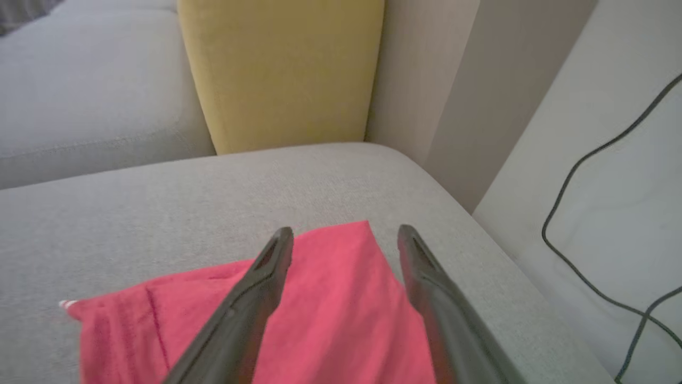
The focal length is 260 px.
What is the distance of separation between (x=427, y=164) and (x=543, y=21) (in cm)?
24.3

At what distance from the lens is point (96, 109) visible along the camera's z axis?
450 mm

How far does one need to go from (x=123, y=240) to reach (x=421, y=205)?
31.2 cm

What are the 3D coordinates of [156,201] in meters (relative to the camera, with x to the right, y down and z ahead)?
(-0.196, -0.013, 0.274)

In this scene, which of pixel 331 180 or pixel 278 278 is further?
pixel 331 180

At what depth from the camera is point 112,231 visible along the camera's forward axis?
0.238 m

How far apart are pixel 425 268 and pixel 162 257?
0.751 feet

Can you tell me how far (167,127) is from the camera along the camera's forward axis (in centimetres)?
46.8

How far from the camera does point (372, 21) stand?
40.0 centimetres

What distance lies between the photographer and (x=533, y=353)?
200 mm

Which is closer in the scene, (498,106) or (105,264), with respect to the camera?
(105,264)

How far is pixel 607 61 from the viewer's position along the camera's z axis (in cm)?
36.7

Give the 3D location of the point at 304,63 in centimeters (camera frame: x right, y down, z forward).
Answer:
(-5.7, -23.2, 40.2)

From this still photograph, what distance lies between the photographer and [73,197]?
271mm

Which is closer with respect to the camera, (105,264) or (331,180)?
(105,264)

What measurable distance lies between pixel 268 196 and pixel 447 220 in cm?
21.3

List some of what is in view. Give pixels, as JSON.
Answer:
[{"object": "garment", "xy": [330, 309]}]

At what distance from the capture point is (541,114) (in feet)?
1.509
